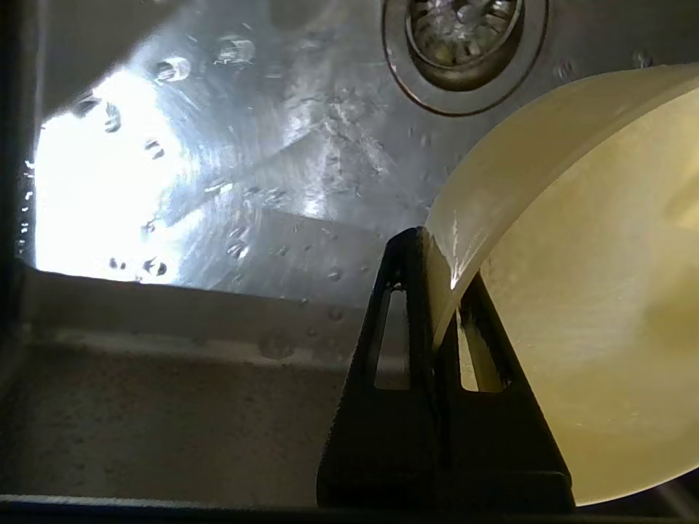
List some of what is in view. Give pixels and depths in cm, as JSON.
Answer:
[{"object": "bowl", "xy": [636, 292], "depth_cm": 15.6}]

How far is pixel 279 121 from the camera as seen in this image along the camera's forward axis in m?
0.311

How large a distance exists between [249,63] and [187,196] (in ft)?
0.300

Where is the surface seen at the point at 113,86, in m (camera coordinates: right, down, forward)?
(-0.132, -0.099, 0.278)

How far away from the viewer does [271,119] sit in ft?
1.011

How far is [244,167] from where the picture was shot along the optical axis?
1.039ft

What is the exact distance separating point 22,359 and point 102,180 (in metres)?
0.123

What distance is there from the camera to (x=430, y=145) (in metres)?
0.345

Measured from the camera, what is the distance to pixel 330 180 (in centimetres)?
33.7

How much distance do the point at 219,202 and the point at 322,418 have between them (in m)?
0.162

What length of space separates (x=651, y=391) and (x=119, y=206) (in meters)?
0.297

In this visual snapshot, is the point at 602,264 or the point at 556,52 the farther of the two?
the point at 556,52

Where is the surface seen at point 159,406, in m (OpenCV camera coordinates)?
(-0.119, 0.091, 0.305)

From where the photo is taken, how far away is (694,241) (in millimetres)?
144

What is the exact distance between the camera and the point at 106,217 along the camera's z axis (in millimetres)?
306

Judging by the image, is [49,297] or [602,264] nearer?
[602,264]

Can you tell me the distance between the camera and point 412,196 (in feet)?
1.181
